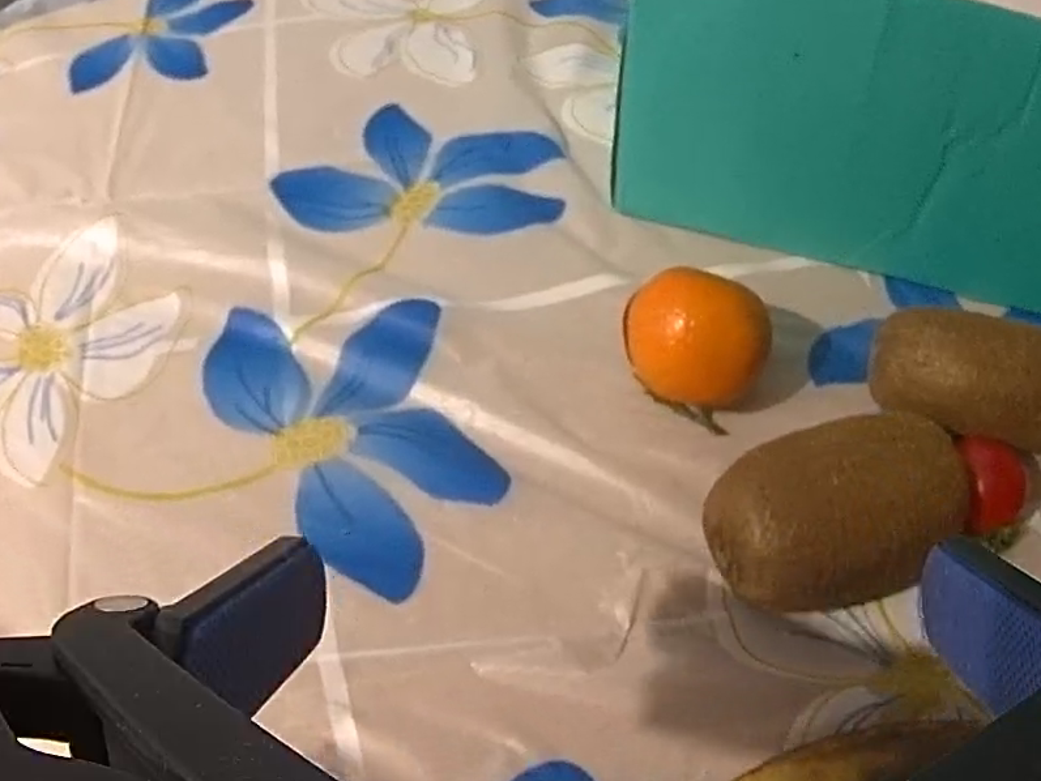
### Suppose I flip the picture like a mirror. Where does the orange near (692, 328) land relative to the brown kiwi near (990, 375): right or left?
right

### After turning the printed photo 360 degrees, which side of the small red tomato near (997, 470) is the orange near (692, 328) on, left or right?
left

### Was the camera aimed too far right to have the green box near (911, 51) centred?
no

